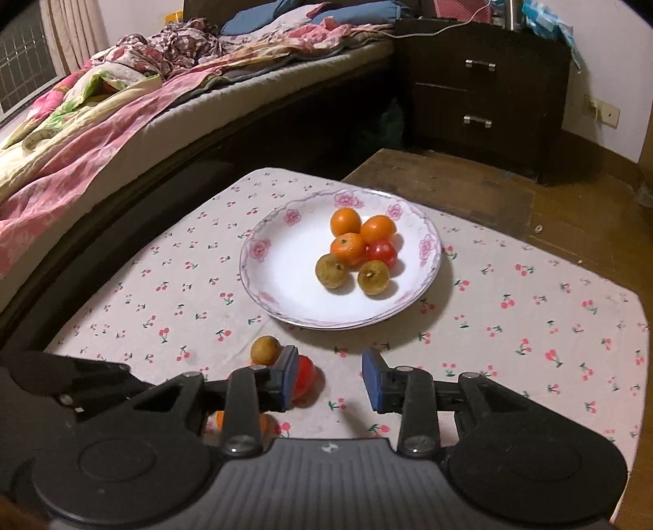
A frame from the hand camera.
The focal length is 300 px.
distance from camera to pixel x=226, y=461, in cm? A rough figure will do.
5 centimeters

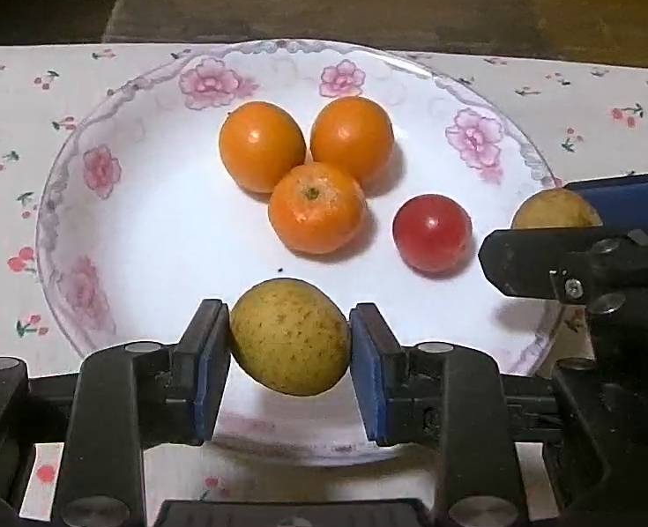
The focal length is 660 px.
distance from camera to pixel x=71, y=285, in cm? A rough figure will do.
20 centimeters

